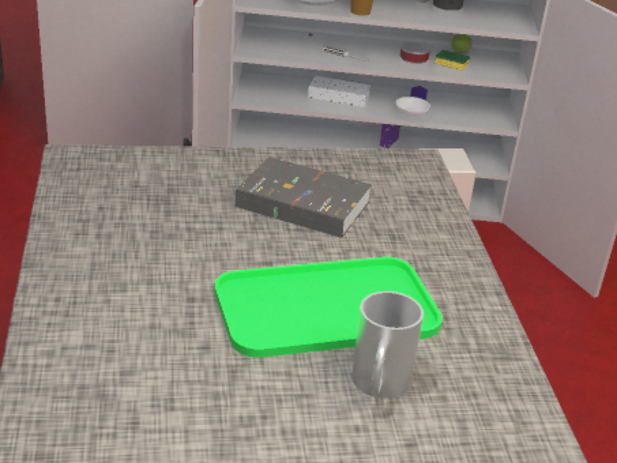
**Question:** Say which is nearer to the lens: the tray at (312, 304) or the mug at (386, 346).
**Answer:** the mug

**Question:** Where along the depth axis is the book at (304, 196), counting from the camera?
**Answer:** 1.51 m

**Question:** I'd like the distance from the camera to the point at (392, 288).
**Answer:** 1.38 m

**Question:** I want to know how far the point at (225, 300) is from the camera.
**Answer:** 1.32 m

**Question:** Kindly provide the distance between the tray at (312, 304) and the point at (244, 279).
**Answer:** 0.10 m

